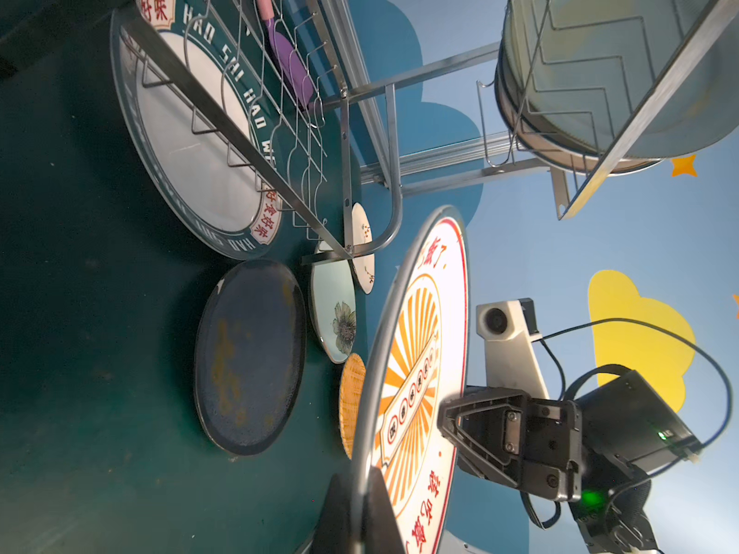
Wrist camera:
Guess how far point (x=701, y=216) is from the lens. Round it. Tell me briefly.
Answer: I'd say 0.72 m.
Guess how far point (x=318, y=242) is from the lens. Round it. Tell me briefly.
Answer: I'd say 0.48 m.
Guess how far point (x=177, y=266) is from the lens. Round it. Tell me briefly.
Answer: I'd say 0.23 m.
